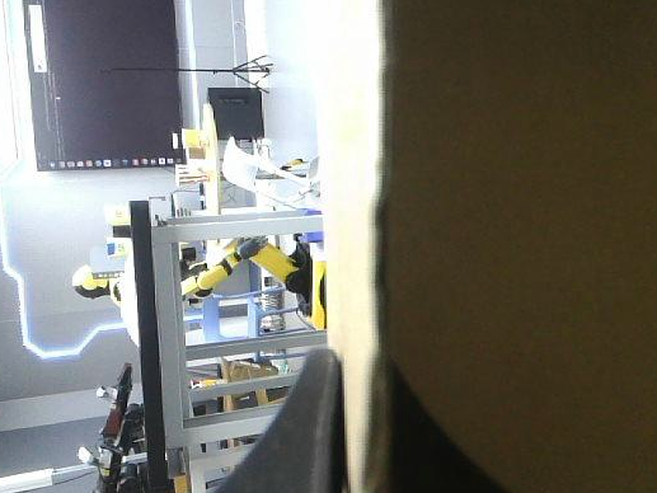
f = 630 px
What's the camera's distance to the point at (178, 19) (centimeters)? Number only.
516.1
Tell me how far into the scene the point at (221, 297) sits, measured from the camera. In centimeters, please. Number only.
539.0
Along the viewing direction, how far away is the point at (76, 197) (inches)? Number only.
206.4
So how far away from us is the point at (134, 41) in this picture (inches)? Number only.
202.2
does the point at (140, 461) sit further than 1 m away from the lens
Yep
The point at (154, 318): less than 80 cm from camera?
Nope
